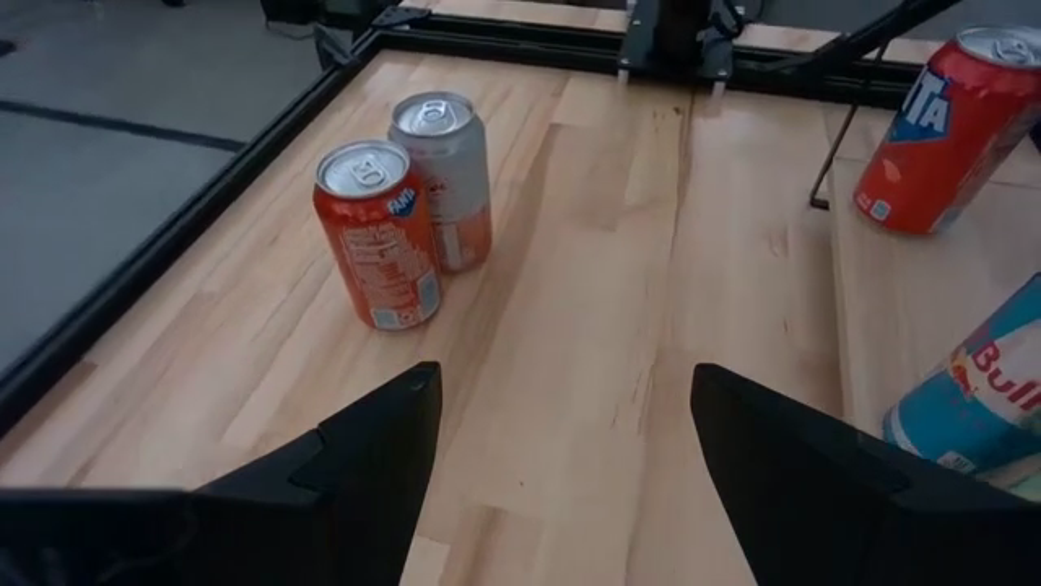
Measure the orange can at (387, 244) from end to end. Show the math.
Actual size ≈ 12.4 cm
Edge pixels: (348, 145), (419, 322)
Apparent size = √((419 − 348)² + (322 − 145)²) = 191 px
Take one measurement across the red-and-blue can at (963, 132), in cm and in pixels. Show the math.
Actual size ≈ 6.9 cm
Edge pixels: (913, 89), (999, 163)
Apparent size = √((999 − 913)² + (163 − 89)²) = 113 px
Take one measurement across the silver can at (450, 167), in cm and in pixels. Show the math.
Actual size ≈ 12.8 cm
Edge pixels: (421, 93), (487, 256)
Apparent size = √((487 − 421)² + (256 − 93)²) = 176 px
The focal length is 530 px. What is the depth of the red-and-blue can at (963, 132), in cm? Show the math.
Distance = focal length × actual size ÷ apparent size = 530 × 6.9 ÷ 113 = 32.4 cm
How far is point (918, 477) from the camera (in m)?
0.06
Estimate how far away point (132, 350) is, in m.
0.37
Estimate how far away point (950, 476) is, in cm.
6.2
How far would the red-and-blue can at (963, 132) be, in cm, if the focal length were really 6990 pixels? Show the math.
Distance = focal length × actual size ÷ apparent size = 6990 × 6.9 ÷ 113 = 426.8 cm
